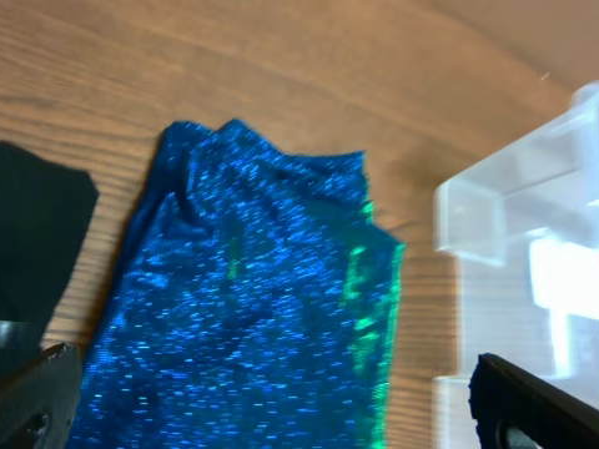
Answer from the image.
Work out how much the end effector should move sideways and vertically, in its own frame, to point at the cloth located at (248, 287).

0.6 inches left / 2.7 inches down

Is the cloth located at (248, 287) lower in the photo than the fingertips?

no

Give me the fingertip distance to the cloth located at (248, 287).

roughly 5.9 inches

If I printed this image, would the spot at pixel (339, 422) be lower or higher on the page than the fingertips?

lower

